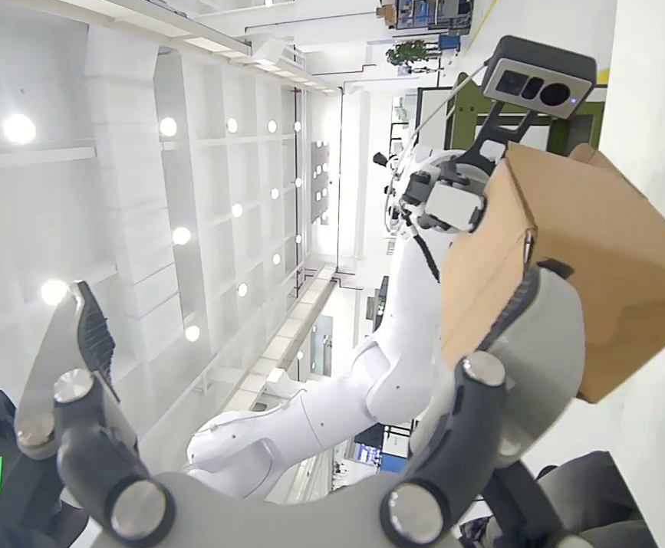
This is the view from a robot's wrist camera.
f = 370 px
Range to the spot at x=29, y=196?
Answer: 3.48 meters
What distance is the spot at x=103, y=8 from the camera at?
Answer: 3.28 meters
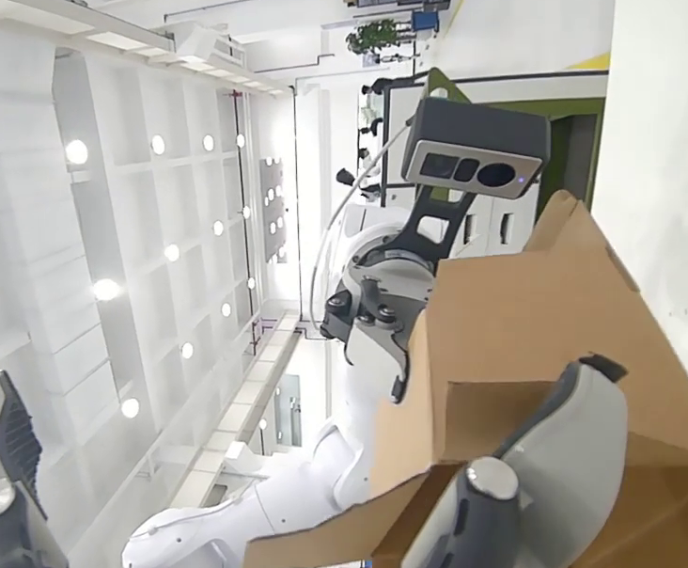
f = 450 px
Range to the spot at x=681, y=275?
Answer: 0.40 meters
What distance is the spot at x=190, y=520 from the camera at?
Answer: 0.52 meters
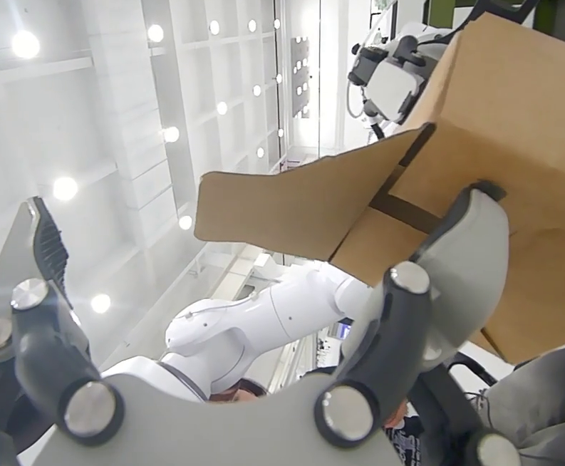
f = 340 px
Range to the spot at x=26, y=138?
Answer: 3.48 meters
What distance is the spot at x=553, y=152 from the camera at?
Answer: 0.10 meters
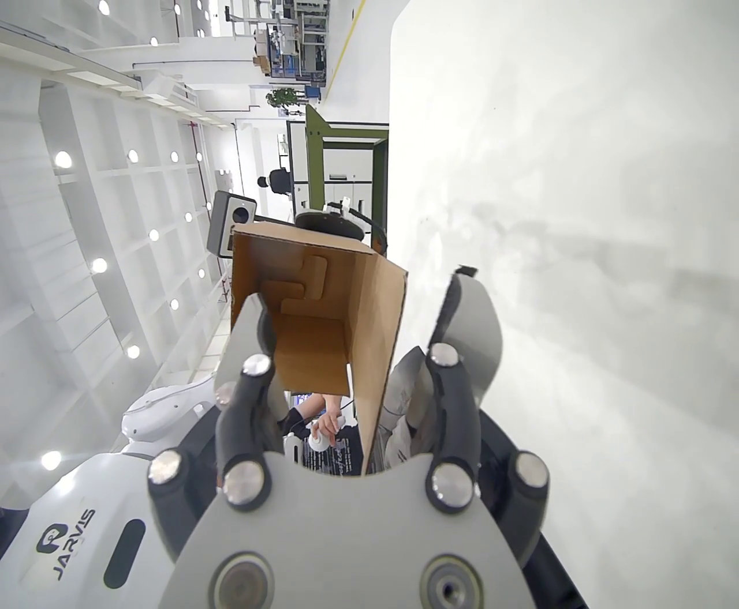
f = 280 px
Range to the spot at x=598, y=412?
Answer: 0.19 meters
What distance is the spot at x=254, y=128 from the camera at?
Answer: 5.47 meters
